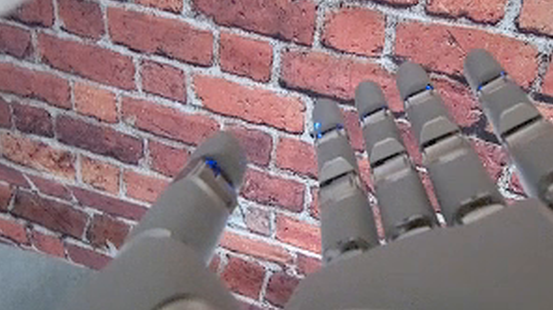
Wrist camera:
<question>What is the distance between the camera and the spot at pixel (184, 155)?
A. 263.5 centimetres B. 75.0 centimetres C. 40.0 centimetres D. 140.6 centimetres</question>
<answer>B</answer>
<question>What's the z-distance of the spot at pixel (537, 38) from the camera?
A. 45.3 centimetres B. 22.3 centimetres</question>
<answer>A</answer>
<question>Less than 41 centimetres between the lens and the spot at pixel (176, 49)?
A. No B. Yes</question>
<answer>A</answer>
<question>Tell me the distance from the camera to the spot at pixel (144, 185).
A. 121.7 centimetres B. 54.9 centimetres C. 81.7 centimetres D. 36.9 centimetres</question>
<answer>C</answer>
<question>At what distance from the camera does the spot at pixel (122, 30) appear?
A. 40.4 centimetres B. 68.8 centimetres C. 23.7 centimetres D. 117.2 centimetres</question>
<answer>B</answer>
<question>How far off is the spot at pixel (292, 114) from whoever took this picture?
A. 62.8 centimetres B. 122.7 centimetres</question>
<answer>A</answer>
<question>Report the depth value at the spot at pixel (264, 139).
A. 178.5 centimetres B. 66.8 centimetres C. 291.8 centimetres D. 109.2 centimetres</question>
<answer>B</answer>
